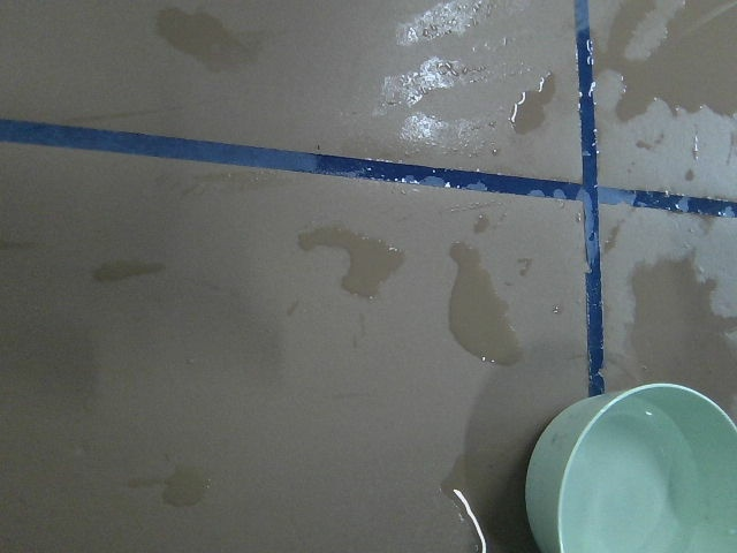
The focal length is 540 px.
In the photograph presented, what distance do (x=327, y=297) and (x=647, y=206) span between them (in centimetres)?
20.2

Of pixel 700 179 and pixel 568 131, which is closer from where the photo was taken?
pixel 568 131

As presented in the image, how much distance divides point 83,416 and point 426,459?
0.510ft

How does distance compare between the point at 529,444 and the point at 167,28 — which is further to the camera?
the point at 529,444

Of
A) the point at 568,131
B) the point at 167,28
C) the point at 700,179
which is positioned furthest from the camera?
the point at 700,179

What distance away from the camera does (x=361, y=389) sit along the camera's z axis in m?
0.257

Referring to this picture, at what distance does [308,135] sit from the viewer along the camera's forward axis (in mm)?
261

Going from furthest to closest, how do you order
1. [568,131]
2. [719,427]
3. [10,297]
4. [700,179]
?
1. [700,179]
2. [568,131]
3. [719,427]
4. [10,297]

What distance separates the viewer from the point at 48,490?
215 mm

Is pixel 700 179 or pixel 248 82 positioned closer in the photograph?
pixel 248 82

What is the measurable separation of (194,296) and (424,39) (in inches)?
7.02

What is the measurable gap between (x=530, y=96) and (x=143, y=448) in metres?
0.266

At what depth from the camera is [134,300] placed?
231mm

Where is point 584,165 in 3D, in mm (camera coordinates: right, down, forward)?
(123, -65, 307)

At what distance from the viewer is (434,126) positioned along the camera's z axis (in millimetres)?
281

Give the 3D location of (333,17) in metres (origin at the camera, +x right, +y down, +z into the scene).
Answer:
(-0.018, -0.132, 0.271)

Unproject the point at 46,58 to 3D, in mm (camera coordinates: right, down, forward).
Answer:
(-139, -96, 230)

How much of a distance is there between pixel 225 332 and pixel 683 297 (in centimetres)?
26.4

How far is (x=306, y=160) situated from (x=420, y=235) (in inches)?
2.68

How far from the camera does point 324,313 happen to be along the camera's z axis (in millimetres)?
255

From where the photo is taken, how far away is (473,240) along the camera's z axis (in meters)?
0.282

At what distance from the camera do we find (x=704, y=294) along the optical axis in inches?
12.73

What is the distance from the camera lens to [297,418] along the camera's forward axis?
0.247m
